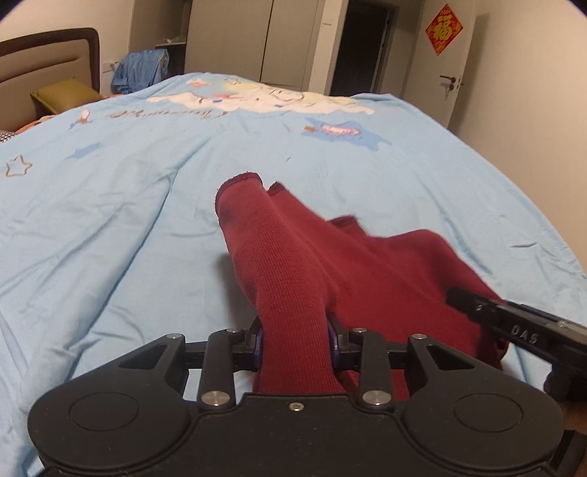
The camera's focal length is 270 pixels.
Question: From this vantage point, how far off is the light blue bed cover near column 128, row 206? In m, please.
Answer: From the viewpoint of this photo, the light blue bed cover near column 128, row 206 is 0.289 metres away.

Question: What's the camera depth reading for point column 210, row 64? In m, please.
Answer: Along the camera's viewing axis, point column 210, row 64 is 2.115 metres out.

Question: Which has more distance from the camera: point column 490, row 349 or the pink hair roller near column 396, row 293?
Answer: I don't see the pink hair roller anywhere in the frame.

